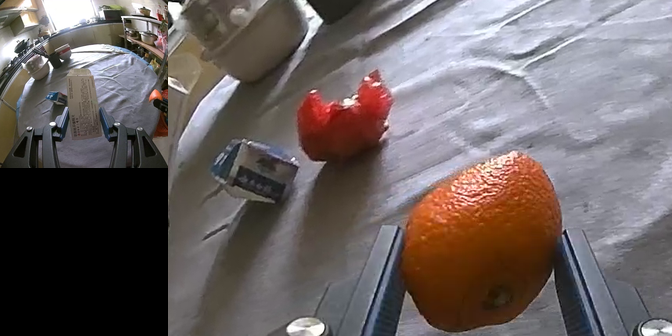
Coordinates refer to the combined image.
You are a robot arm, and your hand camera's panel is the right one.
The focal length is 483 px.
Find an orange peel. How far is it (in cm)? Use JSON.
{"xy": [480, 250], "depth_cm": 10.7}
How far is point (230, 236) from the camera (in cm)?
39.3
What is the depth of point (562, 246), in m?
0.107
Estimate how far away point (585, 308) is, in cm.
8.3
